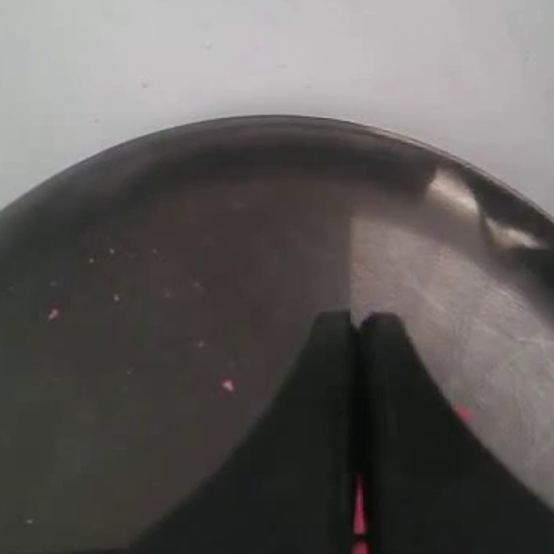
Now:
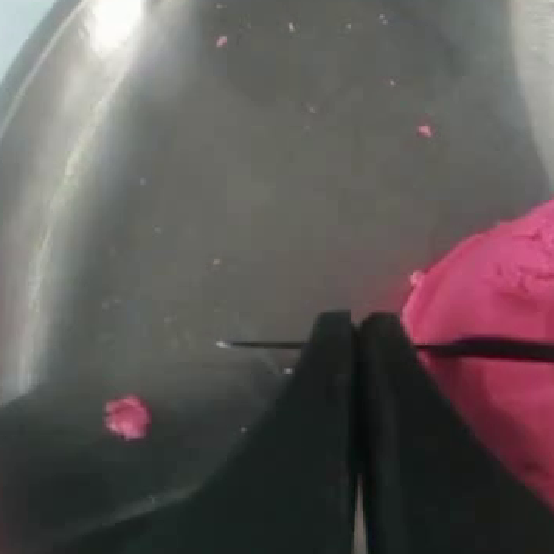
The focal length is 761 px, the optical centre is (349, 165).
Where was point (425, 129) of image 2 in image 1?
[228, 384]
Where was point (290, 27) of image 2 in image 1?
[116, 298]
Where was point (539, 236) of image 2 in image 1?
hidden
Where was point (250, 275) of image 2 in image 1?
[58, 531]
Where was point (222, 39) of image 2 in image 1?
[54, 312]
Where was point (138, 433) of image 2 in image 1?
out of view
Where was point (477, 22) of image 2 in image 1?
[280, 286]
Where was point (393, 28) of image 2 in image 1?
[207, 294]
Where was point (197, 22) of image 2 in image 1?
[33, 298]
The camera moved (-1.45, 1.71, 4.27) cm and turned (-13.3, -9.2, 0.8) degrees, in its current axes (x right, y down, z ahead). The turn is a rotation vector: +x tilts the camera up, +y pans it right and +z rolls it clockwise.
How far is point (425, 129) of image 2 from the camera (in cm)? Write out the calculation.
In image 1: (228, 384)
Lens distortion: small
With the camera's turn undone = (228, 384) rotated by (13.3, 9.2, -0.8) degrees = (356, 201)
Shift in y = 201 - 129 = 72 px
Pixels from centre = 201 - 165 = 36 px
Depth = (focal length * move down - pixels from centre * move ahead) / shift = (761 * 1.71 - 36 * 4.27) / 72 = (1301.31 - 153.72) / 72 = 1147.59 / 72 = 15.9 cm
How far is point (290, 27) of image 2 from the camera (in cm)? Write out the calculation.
In image 1: (116, 298)
Lens distortion: small
With the camera's turn undone = (116, 298) rotated by (13.3, 9.2, -0.8) degrees = (248, 120)
Shift in y = 120 - 27 = 93 px
Pixels from centre = 120 - 165 = -45 px
Depth = (focal length * move down - pixels from centre * move ahead) / shift = (761 * 1.71 - (-45) * 4.27) / 93 = (1301.31 - (-192.15)) / 93 = 1493.46 / 93 = 16.1 cm
